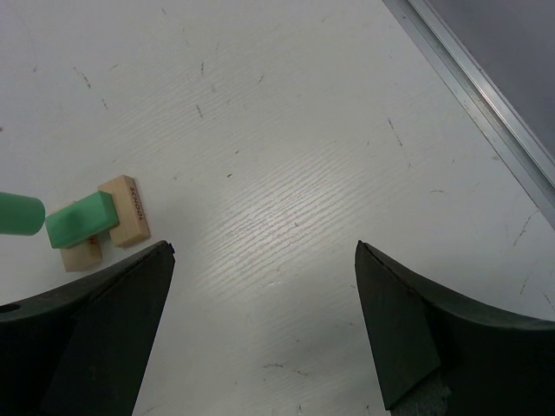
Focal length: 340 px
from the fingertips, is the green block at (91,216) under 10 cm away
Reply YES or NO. NO
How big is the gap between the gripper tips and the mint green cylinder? 19.0 cm
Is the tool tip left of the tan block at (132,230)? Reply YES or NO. NO
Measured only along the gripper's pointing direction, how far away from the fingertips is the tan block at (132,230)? 9.2 cm
